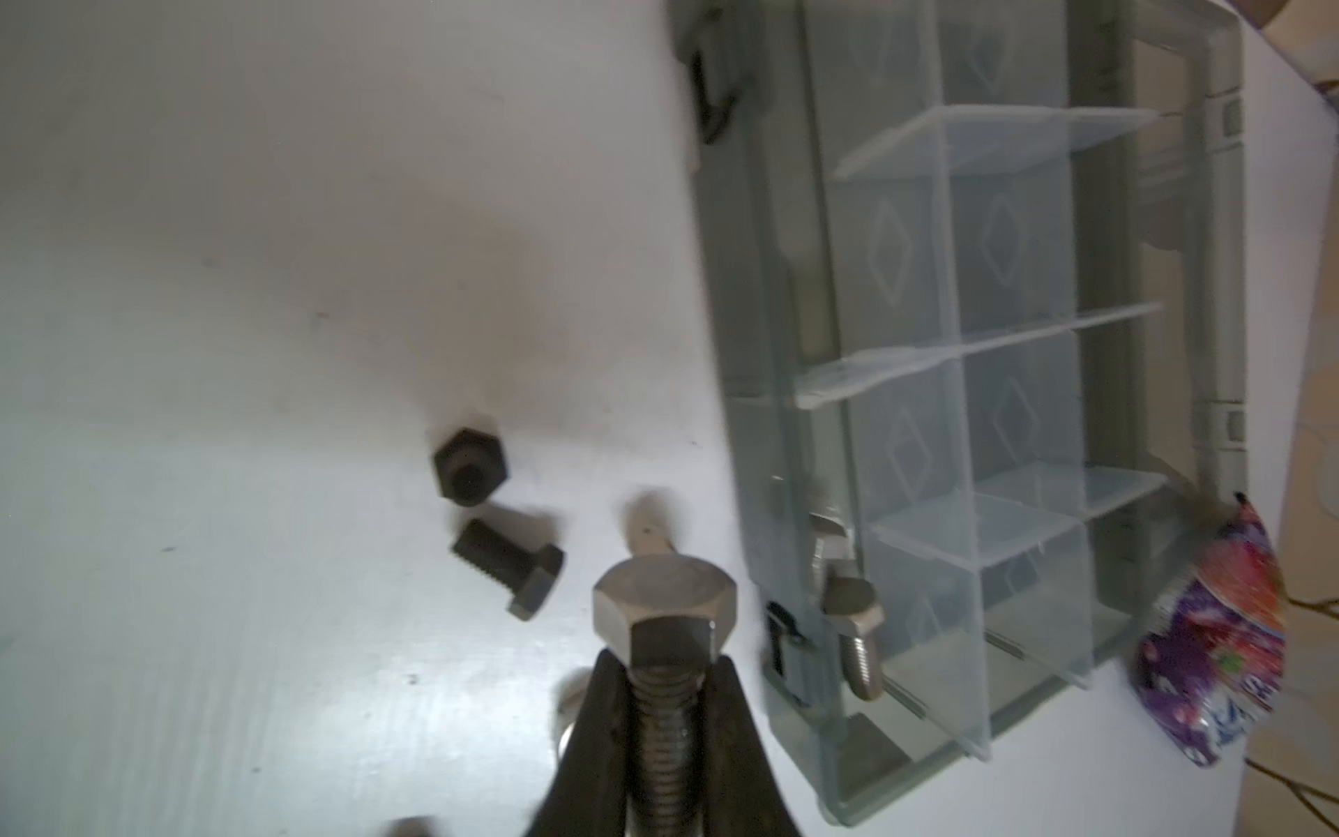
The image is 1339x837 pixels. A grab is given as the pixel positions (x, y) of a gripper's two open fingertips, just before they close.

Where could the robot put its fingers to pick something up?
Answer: [[418, 505], [518, 421]]

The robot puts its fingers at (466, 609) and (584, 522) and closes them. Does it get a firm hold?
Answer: Yes

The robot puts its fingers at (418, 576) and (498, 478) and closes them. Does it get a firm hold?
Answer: No

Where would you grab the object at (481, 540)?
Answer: [[400, 586], [608, 520]]

